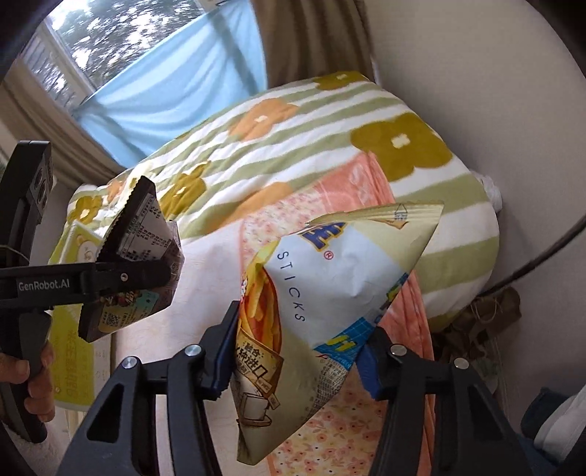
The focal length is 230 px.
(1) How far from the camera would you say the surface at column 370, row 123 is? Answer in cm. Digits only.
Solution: 54.6
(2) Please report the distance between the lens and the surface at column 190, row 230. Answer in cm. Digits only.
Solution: 55.6
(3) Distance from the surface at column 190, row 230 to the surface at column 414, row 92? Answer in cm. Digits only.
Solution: 93.6
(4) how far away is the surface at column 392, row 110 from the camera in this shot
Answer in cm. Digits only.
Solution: 54.0
